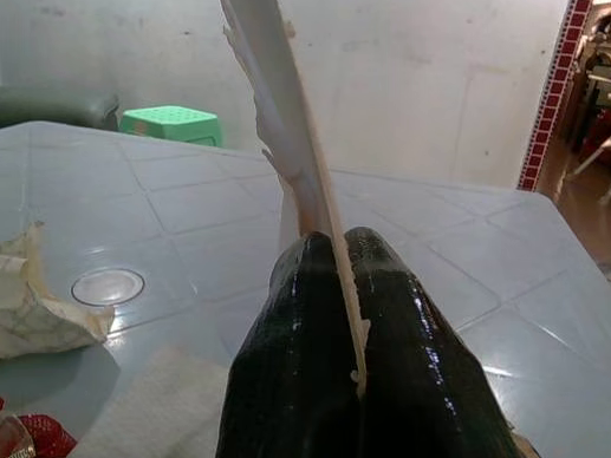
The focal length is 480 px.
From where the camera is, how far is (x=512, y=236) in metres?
0.51

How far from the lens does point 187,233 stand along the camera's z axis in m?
0.44

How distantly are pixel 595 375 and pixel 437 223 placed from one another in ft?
0.79

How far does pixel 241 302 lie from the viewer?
0.34 metres

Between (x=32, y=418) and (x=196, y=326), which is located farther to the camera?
(x=196, y=326)

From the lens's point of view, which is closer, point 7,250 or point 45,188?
point 7,250

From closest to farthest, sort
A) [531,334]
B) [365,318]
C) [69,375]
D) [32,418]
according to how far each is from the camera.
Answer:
[365,318] → [32,418] → [69,375] → [531,334]

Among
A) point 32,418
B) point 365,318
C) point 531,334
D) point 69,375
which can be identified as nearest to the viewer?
point 365,318

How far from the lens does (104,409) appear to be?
9.44 inches

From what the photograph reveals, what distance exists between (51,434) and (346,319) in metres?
0.18

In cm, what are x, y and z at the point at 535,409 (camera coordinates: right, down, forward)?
(12.8, 10.0, 27.3)

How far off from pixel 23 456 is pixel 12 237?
0.908 feet

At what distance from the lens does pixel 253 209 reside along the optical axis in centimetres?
51.1

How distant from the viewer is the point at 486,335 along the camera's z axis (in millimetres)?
337

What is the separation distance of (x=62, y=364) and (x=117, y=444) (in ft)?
0.26

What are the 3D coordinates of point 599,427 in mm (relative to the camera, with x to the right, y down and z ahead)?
(157, 106, 264)

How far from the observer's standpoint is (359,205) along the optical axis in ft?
1.80

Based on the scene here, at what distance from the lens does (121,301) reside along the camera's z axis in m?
0.33

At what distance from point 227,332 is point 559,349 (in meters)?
0.22

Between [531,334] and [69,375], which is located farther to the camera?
[531,334]

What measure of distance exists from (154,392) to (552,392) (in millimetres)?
226

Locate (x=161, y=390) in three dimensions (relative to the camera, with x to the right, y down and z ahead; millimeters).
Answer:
(-71, 79, 238)

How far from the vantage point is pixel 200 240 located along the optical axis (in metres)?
0.43
